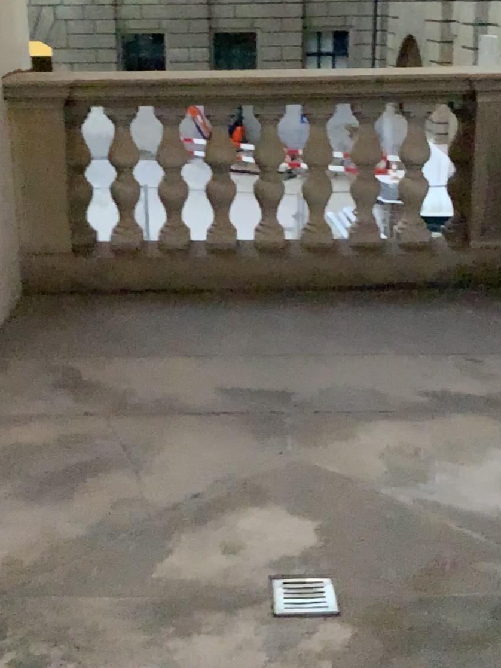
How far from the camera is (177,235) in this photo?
14.6ft

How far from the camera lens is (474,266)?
4410mm

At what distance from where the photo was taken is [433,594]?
2.22m

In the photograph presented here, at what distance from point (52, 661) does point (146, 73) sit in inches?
110

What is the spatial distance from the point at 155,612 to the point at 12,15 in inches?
114

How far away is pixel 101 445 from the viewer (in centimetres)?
291

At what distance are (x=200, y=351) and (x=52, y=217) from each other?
1.19m

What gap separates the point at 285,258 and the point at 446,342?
38.4 inches

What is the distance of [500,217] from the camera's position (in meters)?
4.34

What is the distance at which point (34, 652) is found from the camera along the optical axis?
203 cm

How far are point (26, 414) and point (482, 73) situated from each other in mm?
2465

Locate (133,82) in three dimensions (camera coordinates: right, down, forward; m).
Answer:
(-0.52, -1.11, 4.11)

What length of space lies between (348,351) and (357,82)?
1.27 m

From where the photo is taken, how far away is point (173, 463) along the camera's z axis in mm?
2813

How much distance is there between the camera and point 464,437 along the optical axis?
2.98m

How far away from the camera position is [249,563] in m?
2.34

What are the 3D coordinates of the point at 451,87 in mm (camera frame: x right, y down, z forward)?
(899, -1098, 4178)

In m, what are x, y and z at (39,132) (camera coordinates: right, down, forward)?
(-0.95, -0.90, 4.20)
